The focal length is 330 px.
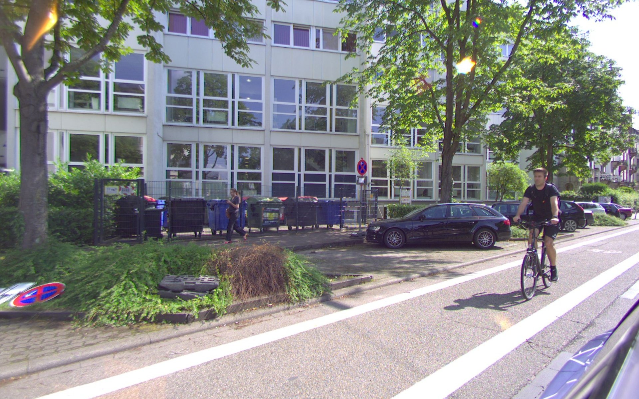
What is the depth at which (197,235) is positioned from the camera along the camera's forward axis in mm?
11902

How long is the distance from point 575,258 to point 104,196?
543 inches

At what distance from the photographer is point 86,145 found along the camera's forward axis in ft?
64.0

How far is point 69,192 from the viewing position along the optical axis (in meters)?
9.68

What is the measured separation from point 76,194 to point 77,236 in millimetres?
1377

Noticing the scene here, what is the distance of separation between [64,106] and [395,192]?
1959 cm

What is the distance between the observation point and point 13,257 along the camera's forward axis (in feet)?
17.7

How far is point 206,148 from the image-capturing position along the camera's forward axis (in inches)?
804

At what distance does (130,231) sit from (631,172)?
91.3 metres

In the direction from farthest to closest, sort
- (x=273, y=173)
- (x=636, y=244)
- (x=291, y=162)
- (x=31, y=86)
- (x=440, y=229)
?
1. (x=291, y=162)
2. (x=273, y=173)
3. (x=636, y=244)
4. (x=440, y=229)
5. (x=31, y=86)

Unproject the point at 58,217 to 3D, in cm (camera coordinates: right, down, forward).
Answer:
(-687, 57, 886)

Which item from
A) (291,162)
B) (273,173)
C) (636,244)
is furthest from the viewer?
(291,162)

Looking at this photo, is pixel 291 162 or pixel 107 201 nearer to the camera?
pixel 107 201

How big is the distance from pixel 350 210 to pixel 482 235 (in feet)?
31.9

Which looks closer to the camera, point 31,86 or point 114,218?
point 31,86

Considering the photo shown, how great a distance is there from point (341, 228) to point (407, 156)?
24.0ft

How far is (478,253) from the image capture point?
9089 mm

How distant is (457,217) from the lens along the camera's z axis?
1041 centimetres

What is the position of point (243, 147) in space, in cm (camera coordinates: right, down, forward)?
(-427, -278, 1977)

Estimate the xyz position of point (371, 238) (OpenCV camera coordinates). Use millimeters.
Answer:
(1870, 1367, 10971)

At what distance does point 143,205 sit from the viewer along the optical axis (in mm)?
11595

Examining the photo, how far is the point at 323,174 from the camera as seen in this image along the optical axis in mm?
18825

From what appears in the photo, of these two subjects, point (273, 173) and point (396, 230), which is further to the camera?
point (273, 173)
